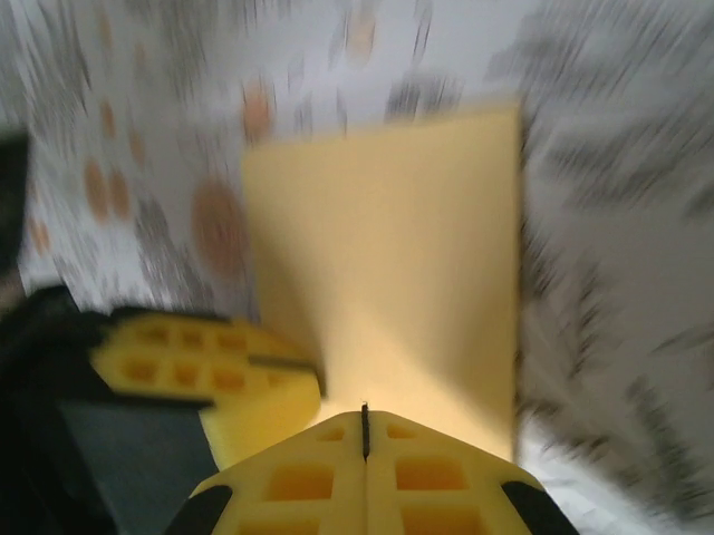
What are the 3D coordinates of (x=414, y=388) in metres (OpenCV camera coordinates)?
(0.014, 0.032, 0.116)

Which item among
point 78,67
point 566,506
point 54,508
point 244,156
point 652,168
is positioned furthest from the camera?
point 78,67

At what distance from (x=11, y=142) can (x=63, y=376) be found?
60 mm

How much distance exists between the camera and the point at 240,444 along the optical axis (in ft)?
0.382

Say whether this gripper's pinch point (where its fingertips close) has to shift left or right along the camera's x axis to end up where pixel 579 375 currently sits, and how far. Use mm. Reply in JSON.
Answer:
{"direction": "right", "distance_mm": 42}

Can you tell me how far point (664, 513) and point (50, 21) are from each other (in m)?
0.363

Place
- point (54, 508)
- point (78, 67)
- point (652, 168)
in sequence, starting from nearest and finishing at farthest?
point (652, 168) < point (54, 508) < point (78, 67)

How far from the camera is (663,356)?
74 millimetres

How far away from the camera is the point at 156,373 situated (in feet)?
0.388

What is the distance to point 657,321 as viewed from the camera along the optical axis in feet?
0.241

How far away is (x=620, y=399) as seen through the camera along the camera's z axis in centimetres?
8.0

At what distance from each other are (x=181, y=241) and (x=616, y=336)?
176 mm

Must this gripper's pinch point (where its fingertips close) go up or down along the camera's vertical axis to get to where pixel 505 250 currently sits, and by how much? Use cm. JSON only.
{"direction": "up", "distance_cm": 3.9}

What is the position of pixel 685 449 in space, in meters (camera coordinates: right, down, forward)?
(0.056, 0.032, 0.075)

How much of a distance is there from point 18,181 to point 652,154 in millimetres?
141

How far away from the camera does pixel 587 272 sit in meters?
0.080

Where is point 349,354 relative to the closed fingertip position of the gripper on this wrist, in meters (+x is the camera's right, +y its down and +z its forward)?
(-0.004, -0.009, 0.038)

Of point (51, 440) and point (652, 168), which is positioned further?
point (51, 440)

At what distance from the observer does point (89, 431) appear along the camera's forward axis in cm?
10.4

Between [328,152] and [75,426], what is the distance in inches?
3.67

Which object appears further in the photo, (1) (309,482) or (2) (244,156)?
(2) (244,156)

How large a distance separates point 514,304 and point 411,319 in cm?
2.9

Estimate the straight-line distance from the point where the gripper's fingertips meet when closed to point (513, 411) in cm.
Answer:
3.3

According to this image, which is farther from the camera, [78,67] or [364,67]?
[78,67]

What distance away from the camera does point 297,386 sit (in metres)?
0.131

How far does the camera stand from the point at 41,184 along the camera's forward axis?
1.188 ft

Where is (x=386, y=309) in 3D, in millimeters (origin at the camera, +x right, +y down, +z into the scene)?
(7, 11, 117)
